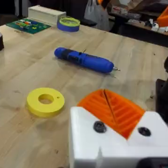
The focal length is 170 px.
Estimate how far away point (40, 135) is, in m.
0.336
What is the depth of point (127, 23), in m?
1.639
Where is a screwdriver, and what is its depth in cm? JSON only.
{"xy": [85, 60], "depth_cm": 55.7}
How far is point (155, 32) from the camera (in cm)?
162.3
